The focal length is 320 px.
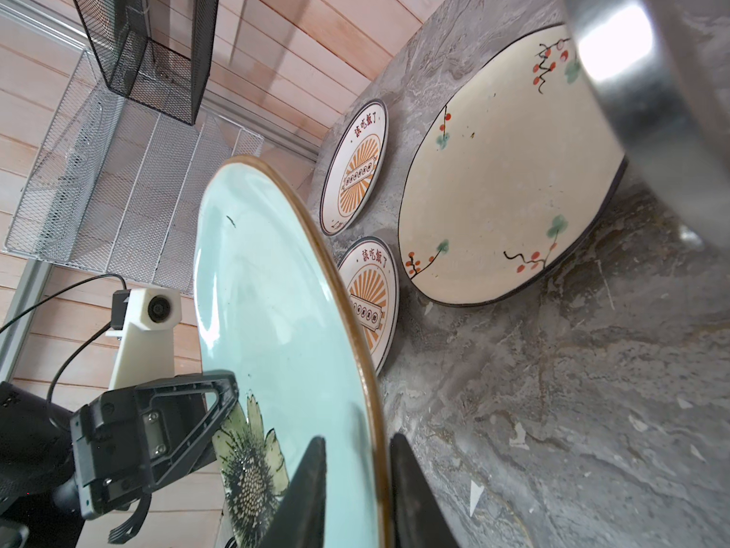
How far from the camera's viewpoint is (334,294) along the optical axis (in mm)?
85

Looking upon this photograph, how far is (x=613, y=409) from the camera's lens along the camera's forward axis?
0.157 m

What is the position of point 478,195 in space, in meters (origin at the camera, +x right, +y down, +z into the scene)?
(0.090, -0.059, 0.257)

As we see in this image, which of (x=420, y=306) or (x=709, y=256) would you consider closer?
(x=709, y=256)

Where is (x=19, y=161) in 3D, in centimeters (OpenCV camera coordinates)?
(-62.3, -19.1, 55.1)

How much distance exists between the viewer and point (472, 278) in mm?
237

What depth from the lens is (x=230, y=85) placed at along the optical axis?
0.669 metres

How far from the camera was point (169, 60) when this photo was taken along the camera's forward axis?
587 mm

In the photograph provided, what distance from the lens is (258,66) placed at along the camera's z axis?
1.964 ft

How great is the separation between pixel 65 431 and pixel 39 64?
687 mm

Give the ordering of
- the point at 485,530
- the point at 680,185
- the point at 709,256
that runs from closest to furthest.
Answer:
1. the point at 680,185
2. the point at 709,256
3. the point at 485,530

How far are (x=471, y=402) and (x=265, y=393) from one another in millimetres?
140

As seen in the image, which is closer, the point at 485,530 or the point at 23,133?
the point at 485,530

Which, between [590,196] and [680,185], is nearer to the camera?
[680,185]

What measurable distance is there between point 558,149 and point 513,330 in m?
0.111

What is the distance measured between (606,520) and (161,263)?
2.147 ft

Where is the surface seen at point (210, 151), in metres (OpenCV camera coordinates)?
(-0.299, -0.221, 0.604)

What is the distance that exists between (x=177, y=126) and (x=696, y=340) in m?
0.703

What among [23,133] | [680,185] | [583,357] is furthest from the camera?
[23,133]

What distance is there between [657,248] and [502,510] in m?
0.155

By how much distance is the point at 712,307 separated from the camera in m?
0.138

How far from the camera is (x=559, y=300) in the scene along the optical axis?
192mm

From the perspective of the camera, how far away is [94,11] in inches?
14.63
